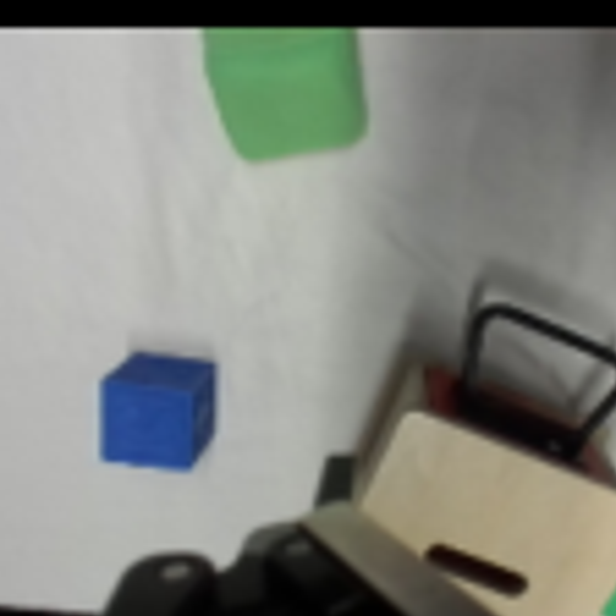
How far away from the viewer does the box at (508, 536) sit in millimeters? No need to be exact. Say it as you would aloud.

three hundred fifty-four millimetres

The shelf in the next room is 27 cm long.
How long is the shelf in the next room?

27 cm

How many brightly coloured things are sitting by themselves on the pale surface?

Two

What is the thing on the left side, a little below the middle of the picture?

It is a blue cube.

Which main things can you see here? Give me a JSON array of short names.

["green block", "blue cube", "wooden box", "black wire handle", "black gripper"]

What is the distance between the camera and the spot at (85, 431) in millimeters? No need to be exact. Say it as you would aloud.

four hundred ninety-eight millimetres

